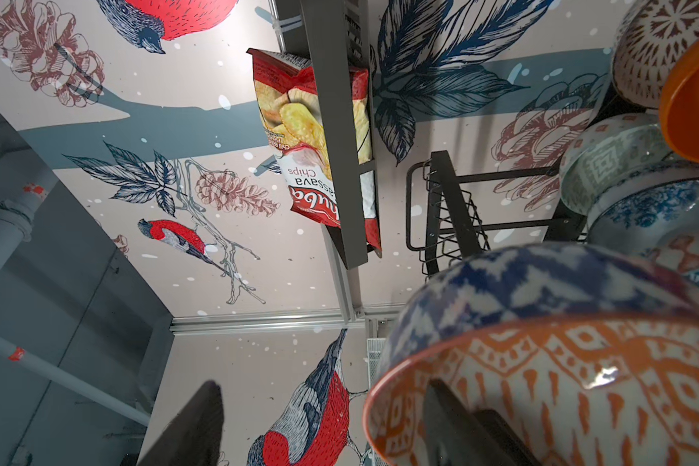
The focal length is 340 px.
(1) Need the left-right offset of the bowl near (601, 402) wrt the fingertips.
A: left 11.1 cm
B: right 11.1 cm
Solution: B
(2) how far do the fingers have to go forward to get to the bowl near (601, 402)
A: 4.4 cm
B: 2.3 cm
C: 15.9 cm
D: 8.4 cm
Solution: B
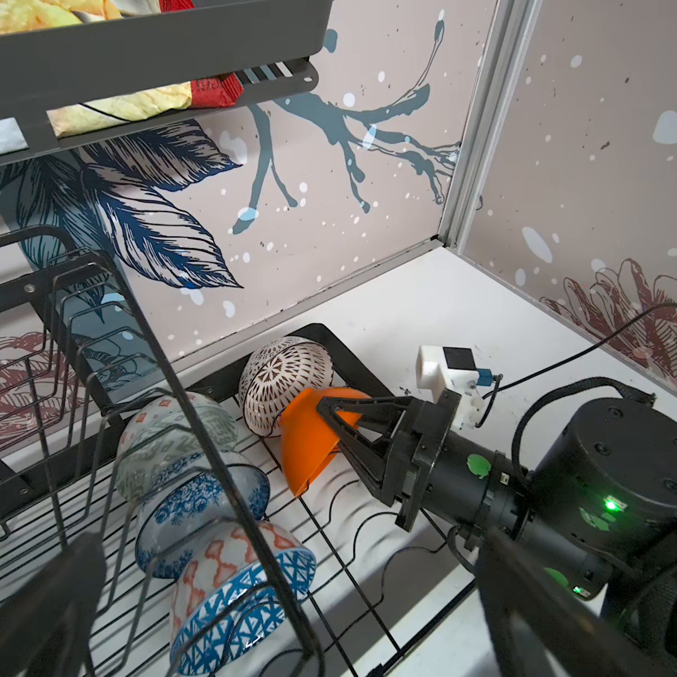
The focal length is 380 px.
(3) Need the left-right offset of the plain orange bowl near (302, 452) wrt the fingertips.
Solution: right 1.7 cm
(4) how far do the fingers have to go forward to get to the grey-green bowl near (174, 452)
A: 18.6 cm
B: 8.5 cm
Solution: A
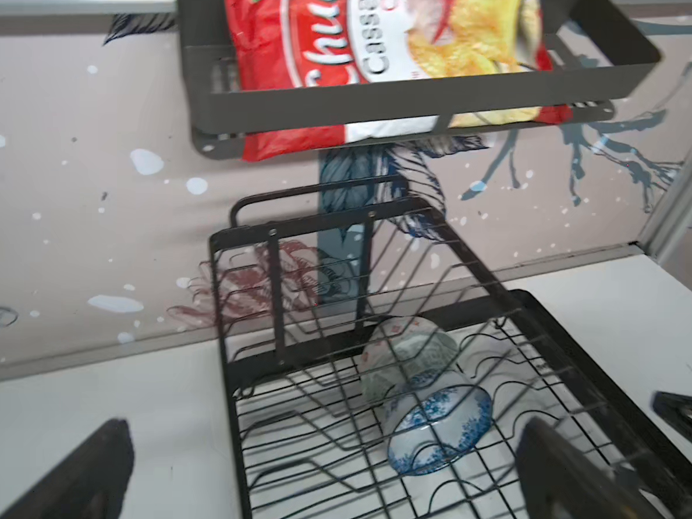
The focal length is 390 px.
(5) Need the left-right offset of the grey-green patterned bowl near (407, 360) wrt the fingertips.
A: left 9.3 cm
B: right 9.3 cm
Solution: B
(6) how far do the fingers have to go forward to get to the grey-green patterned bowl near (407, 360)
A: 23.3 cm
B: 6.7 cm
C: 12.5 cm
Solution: A
